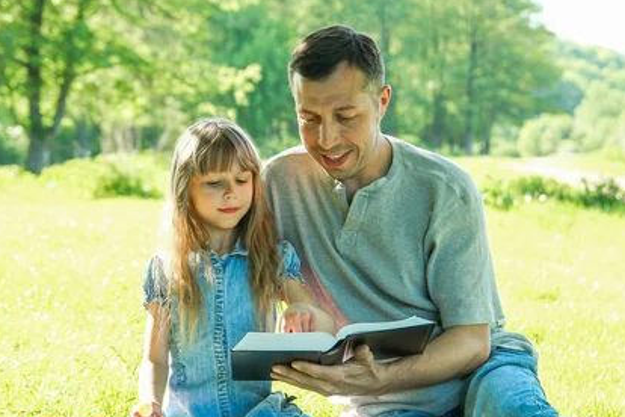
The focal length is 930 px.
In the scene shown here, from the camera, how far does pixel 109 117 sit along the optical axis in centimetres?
2637

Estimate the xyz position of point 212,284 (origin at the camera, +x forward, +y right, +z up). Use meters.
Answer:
(3.39, -0.37, -0.28)

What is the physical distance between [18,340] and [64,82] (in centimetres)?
1753

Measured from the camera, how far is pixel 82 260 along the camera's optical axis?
7.48 m

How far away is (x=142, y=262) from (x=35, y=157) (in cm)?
1478

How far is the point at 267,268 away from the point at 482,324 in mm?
777

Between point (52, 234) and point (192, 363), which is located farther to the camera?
point (52, 234)

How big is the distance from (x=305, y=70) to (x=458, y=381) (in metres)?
1.19

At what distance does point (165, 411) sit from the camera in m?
3.38

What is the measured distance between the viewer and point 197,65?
74.9 ft

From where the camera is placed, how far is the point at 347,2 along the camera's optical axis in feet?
147

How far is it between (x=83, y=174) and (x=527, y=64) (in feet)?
103

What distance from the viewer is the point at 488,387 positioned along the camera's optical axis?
3.00m

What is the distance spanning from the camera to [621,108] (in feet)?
176

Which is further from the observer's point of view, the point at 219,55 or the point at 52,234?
the point at 219,55

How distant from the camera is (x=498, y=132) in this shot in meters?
57.1

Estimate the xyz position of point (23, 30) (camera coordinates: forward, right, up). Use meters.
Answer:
(19.95, -6.19, 3.80)

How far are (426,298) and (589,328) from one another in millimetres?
2976

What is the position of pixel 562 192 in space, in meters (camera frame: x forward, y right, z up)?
(14.43, 3.85, 0.24)

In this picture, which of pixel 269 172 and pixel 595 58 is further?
pixel 595 58

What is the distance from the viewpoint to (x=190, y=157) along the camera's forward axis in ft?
10.9

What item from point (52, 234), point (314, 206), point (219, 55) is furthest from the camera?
point (219, 55)

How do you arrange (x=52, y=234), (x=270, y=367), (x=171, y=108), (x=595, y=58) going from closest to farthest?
(x=270, y=367) < (x=52, y=234) < (x=171, y=108) < (x=595, y=58)
